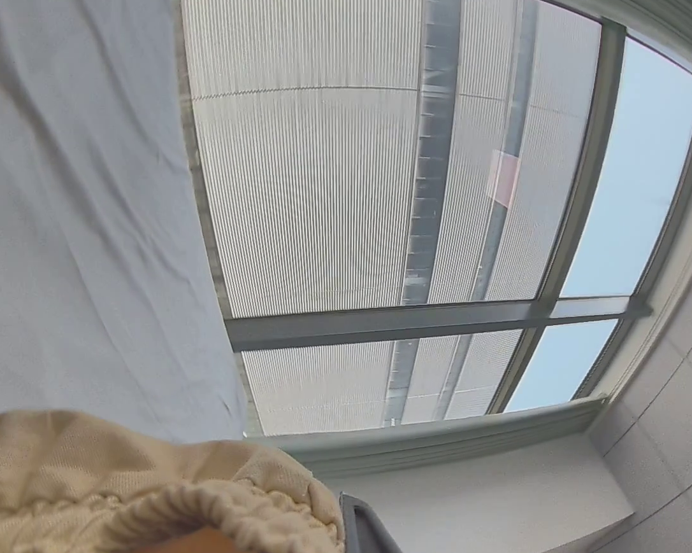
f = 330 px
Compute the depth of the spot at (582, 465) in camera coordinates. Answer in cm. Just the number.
196.9
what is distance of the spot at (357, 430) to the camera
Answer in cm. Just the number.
183.6
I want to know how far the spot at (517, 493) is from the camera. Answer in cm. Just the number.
182.2
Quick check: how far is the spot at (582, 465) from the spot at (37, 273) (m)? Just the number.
3.108
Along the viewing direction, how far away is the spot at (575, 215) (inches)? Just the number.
56.6
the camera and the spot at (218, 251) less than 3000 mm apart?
Yes
